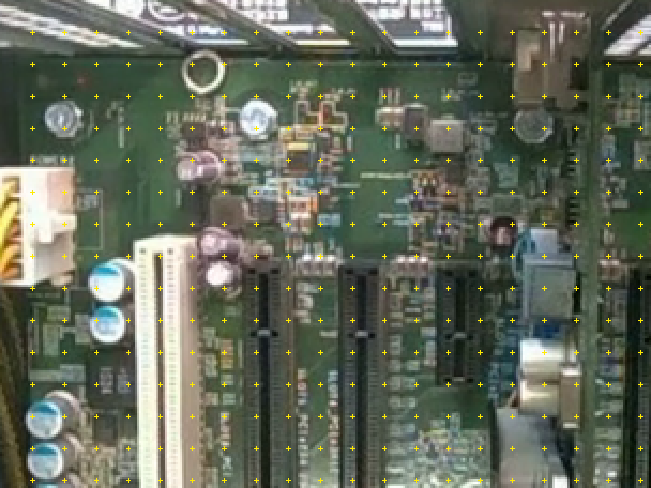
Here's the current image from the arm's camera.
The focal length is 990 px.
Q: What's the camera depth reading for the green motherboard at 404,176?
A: About 211 millimeters from the camera.
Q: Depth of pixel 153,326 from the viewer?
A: 211 millimeters.
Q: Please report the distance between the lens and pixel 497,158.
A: 207 millimeters, roughly.
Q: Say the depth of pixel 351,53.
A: 209 millimeters.
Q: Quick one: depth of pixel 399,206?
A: Roughly 212 millimeters.
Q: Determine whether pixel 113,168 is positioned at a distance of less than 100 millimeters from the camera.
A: no
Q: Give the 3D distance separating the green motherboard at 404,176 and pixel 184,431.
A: Estimated: 72 millimeters.
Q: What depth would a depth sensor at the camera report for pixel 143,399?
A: It's about 214 millimeters away.
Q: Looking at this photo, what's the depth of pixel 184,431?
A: I'd say 216 millimeters.
